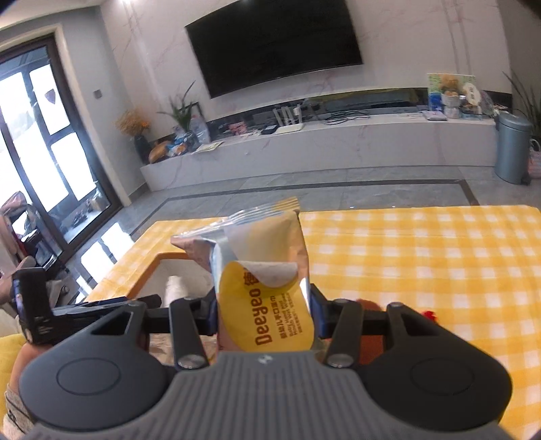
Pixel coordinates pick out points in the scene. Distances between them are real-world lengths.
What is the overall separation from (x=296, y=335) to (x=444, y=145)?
5.540 ft

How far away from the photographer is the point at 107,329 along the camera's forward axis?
0.067m

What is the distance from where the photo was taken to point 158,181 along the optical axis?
93.89 inches

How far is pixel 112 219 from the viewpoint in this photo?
7.535 ft

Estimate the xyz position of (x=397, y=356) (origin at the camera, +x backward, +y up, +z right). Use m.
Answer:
(-0.054, -0.033, 0.033)

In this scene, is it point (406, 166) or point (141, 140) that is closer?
point (406, 166)

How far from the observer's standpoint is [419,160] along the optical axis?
139.1 cm

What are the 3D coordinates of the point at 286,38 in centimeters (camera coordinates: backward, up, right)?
(-131.7, 126.0, 11.7)

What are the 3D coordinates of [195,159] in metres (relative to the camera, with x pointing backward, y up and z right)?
(-2.044, 0.594, -0.634)

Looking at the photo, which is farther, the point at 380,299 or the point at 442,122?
the point at 442,122

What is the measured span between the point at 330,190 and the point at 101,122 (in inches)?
92.29

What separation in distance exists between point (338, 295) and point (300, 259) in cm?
29.5

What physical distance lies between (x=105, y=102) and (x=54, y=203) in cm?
140.0

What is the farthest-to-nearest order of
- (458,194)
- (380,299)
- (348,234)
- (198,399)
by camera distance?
(458,194), (348,234), (380,299), (198,399)

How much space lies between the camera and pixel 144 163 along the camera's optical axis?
7.756 feet

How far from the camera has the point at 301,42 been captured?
130.7 centimetres

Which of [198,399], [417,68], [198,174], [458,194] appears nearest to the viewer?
[198,399]

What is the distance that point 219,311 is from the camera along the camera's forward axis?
103 mm

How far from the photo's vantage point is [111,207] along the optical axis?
93.59 inches

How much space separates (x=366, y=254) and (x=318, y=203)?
96.5 centimetres

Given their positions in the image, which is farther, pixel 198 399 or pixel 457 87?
pixel 457 87

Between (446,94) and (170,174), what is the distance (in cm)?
238.2

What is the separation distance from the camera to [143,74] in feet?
6.257
